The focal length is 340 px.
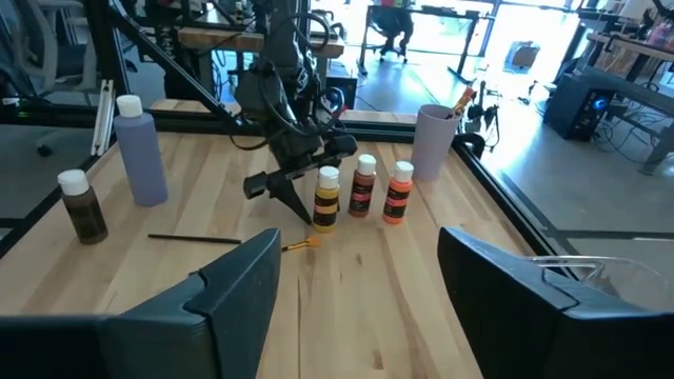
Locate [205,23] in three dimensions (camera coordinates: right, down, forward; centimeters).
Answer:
(-63.8, -80.2, 167.5)

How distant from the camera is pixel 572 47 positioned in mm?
3646

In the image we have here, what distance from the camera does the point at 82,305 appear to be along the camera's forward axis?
37.2 centimetres

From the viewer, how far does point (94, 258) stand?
0.427 m

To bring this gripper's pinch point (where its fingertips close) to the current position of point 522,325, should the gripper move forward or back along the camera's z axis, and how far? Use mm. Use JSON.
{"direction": "back", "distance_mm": 39}

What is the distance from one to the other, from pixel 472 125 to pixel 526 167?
536 mm

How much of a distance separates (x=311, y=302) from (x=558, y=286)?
364 millimetres

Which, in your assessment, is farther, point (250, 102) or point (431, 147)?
point (431, 147)

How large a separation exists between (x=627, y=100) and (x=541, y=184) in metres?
1.548

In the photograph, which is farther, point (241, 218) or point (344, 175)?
point (344, 175)

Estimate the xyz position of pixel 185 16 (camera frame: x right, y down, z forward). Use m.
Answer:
(-0.737, -0.839, 1.674)

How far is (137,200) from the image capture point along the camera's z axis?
0.518 m

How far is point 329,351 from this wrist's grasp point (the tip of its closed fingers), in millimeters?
292

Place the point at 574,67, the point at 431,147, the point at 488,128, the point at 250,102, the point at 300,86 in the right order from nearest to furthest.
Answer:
the point at 250,102 < the point at 300,86 < the point at 431,147 < the point at 488,128 < the point at 574,67

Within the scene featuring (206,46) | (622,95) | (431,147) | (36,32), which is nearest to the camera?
(431,147)

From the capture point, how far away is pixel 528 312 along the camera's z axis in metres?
0.069

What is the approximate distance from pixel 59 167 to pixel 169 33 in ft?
3.768

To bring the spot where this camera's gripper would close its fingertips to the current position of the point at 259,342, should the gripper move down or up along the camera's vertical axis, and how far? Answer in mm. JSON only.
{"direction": "down", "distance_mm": 21}

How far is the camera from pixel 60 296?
0.377 metres

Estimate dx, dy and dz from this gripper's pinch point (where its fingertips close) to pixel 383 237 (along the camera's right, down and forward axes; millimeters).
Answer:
(63, 59, 406)

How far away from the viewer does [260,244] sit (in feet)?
0.298

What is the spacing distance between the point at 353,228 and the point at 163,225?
0.277 metres

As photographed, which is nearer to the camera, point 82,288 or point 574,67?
point 82,288

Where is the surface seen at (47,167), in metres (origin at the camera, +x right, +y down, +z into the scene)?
(-1.735, -0.109, 2.039)

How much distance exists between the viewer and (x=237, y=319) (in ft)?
0.230

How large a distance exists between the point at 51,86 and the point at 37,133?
2.137ft

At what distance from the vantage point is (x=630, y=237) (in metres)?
1.976
